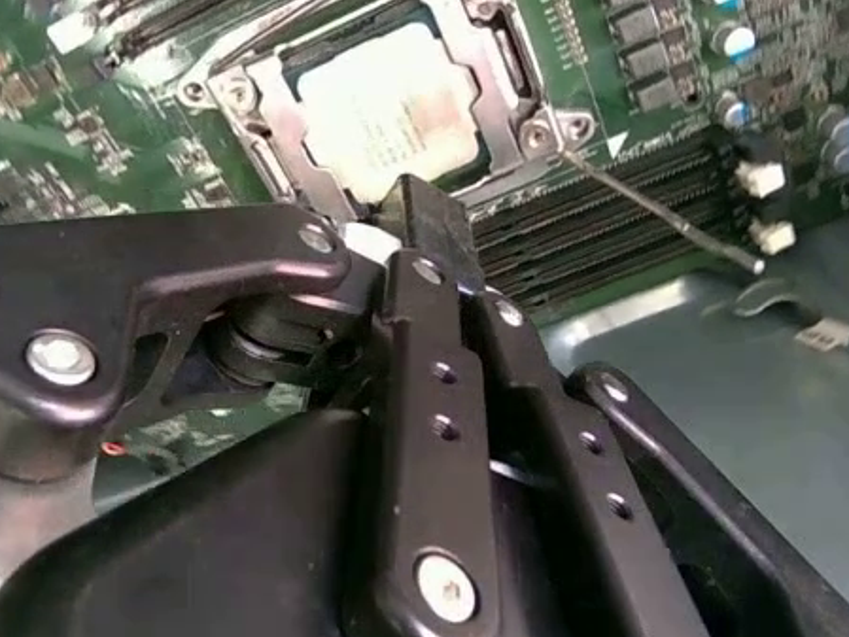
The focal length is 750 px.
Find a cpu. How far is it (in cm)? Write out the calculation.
Pixel: (375, 116)
Endpoints: (308, 150), (471, 80)
Size in pixels = sqrt((471 - 308)^2 + (150 - 80)^2) = 177 px
Actual size: about 4.9 cm
Distance = focal length * actual size / size in pixels = 750 * 4.9 / 177 = 20.8 cm
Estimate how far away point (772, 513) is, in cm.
17.1
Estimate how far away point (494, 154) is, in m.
0.21
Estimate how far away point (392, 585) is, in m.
0.06
